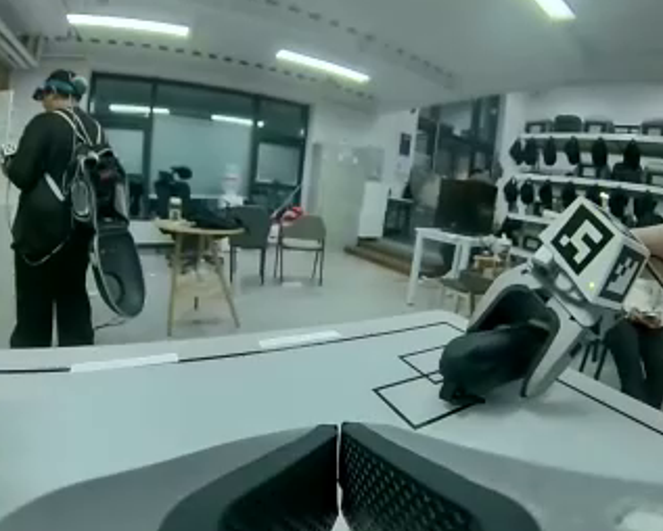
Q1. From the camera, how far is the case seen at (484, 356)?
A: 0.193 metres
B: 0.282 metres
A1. B

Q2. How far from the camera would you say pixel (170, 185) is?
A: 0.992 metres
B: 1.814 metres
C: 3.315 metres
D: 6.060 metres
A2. C

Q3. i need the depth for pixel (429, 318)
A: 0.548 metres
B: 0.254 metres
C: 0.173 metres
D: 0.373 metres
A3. A

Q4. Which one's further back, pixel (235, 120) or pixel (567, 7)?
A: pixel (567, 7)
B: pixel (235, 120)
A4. B

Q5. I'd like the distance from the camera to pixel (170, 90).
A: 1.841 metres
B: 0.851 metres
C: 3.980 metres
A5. C

